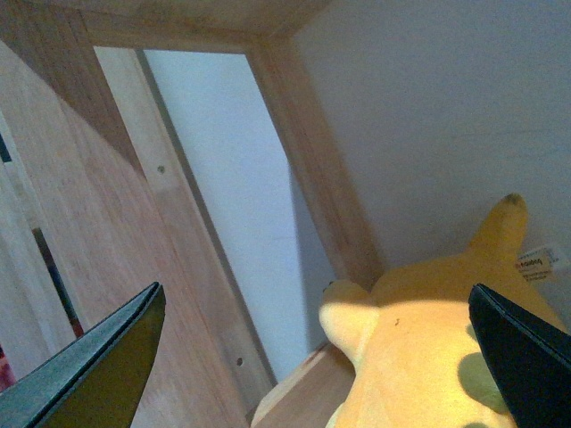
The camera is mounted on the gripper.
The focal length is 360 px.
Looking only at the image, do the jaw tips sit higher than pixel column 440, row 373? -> Yes.
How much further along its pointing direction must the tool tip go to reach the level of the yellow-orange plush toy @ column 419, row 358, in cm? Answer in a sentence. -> Ignoring sideways offset, the yellow-orange plush toy @ column 419, row 358 is ahead of the fingertips along the gripper's pointing direction by 4.0 centimetres.
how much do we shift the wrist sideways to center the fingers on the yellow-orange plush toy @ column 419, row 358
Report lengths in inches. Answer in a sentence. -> The lateral shift required before the jaws line up with the yellow-orange plush toy @ column 419, row 358 is 2.3 inches to the right.
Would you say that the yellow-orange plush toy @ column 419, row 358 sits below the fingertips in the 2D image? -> Yes.
